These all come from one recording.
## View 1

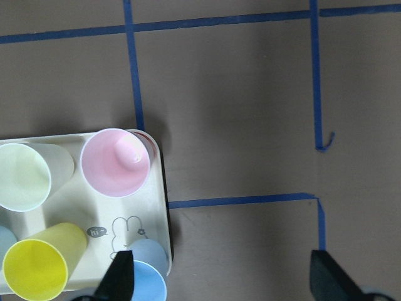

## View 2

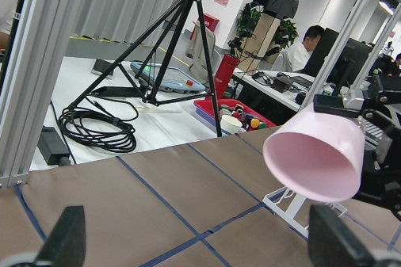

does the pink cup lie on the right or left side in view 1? Left.
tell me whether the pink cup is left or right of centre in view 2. Right.
